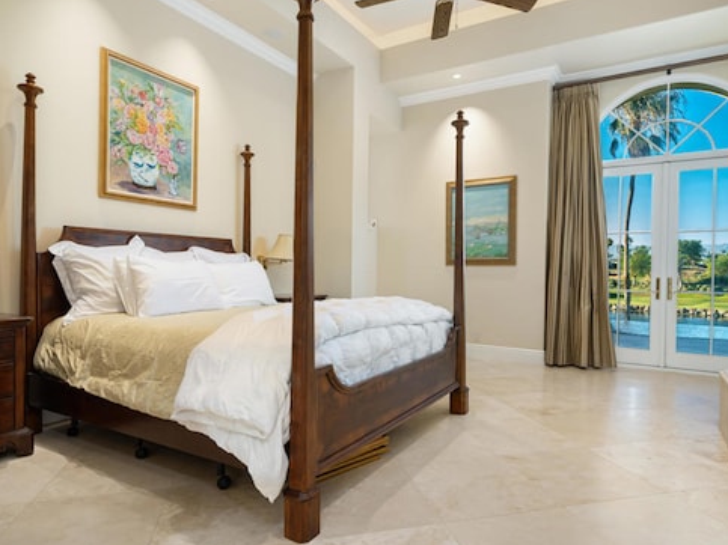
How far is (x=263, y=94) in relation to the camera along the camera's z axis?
14.9 feet

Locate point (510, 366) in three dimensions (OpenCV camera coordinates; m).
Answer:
(1.54, 0.98, 4.75)

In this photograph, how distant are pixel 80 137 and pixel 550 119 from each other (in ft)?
14.5

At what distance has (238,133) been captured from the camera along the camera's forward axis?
431 centimetres

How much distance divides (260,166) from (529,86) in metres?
3.03

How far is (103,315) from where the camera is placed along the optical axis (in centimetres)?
280

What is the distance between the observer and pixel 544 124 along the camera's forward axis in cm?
477

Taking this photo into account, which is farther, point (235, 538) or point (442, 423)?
point (442, 423)

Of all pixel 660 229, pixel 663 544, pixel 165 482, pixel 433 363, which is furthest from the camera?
pixel 660 229

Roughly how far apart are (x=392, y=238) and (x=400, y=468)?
12.3 feet

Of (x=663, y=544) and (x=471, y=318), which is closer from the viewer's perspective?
(x=663, y=544)

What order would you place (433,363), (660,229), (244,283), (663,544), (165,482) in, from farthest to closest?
(660,229) > (244,283) > (433,363) > (165,482) > (663,544)

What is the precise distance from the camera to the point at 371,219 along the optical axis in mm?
5899

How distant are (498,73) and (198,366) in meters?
4.45

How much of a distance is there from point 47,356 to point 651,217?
17.5ft

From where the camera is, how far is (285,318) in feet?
6.79

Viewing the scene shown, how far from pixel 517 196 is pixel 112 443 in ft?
14.1

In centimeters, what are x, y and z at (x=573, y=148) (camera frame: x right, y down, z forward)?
(226, -134, 477)

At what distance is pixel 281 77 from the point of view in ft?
15.5

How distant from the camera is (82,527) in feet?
6.05

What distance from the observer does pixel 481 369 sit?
181 inches

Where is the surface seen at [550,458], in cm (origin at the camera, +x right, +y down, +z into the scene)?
(102, 101, 248)

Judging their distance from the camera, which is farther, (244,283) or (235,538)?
(244,283)
